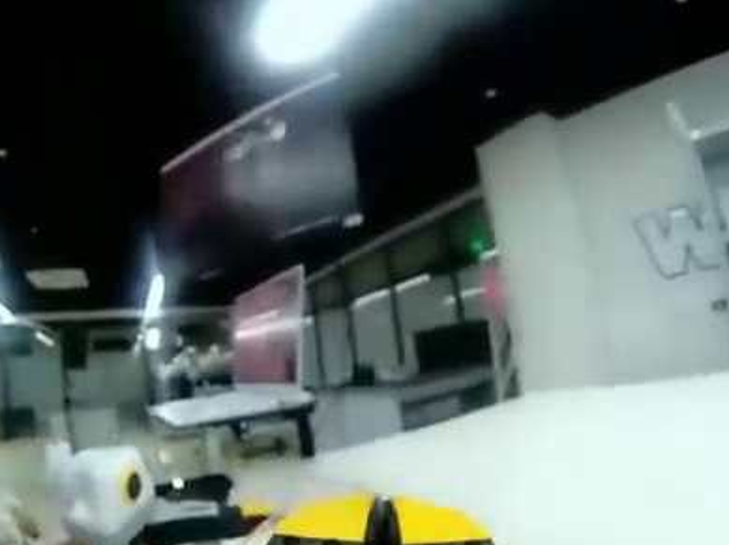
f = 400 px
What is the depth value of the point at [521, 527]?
The distance between the lens and the point at [521, 527] is 0.301 m.
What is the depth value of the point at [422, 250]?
The distance between the lens and the point at [422, 250] is 4.354 m.
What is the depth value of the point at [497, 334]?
The distance between the lens and the point at [497, 334] is 3.053 m.
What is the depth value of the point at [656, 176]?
The distance between the lens and the point at [656, 176] is 2.279 m.
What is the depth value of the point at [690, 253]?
The distance between the lens and the point at [690, 253] is 2.017 m.
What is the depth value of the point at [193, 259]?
The distance between the lens and the point at [193, 259] is 0.901 m.
